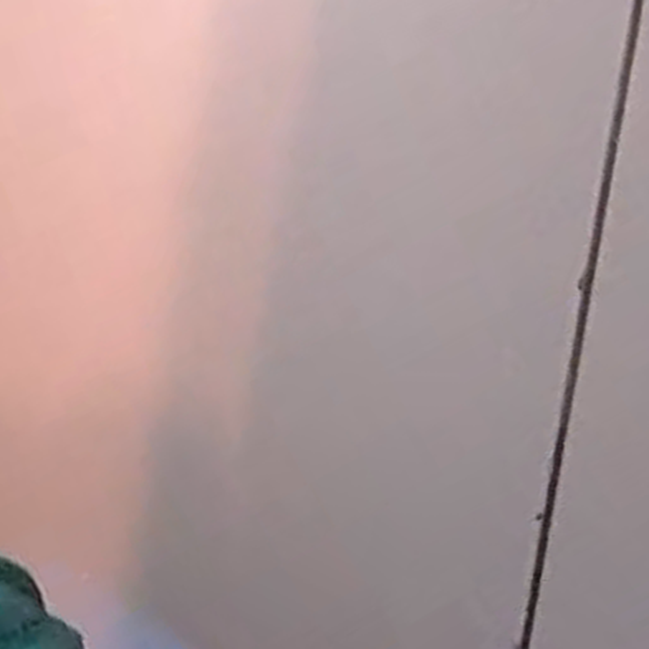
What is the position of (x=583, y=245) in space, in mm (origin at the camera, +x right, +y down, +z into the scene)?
(75, -23, 336)

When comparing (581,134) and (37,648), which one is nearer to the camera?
(37,648)

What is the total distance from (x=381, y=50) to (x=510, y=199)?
5.7cm

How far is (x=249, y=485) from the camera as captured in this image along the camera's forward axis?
345 mm

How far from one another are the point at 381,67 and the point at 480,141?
3.6 cm

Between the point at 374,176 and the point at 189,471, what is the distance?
10.4cm

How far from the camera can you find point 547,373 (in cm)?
33.6

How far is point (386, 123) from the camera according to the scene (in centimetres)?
33.2

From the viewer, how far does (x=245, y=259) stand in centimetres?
33.8

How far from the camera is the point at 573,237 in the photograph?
1.102 ft

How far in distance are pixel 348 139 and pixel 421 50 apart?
0.108ft

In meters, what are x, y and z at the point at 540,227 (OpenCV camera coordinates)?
(0.063, -0.028, 0.335)

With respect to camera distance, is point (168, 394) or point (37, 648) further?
point (168, 394)

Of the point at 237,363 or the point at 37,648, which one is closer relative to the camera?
the point at 37,648

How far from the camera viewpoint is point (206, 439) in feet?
1.13

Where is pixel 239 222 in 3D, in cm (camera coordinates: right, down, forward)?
(-2.5, -3.0, 33.7)

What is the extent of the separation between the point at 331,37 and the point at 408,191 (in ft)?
0.16

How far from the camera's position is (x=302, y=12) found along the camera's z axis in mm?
332

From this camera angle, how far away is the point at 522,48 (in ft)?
1.10

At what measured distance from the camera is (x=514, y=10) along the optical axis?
334 millimetres

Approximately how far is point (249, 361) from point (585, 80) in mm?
128
